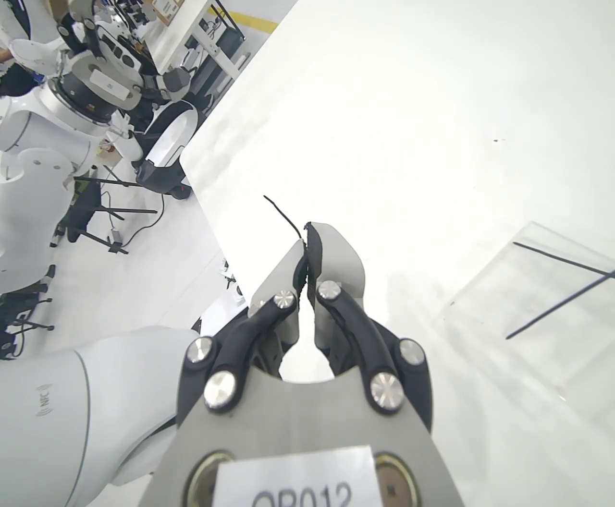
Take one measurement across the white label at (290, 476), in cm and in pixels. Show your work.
Real size ≈ 3.4 cm
Endpoints: (216, 476), (376, 476)
Size in the image = 376 − 216 = 160 px
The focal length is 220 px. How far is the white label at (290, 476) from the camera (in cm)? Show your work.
Distance = focal length × real size / size in the image = 220 × 3.4 / 160 = 4.7 cm
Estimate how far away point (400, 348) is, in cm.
7.0
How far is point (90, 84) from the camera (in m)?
0.288
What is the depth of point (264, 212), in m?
0.364
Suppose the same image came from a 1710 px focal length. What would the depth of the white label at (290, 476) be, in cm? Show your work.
Distance = focal length × real size / size in the image = 1710 × 3.4 / 160 = 36.3 cm
